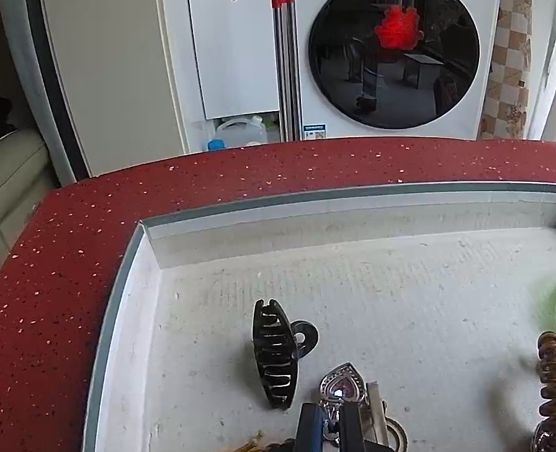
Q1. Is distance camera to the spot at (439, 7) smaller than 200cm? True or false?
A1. True.

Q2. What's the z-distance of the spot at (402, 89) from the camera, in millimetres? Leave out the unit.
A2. 1062

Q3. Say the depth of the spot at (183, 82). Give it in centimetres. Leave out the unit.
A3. 89.9

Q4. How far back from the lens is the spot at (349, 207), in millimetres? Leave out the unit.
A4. 207

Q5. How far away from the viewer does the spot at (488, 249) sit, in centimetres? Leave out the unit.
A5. 20.4

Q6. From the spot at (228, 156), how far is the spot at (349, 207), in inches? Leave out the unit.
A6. 6.3

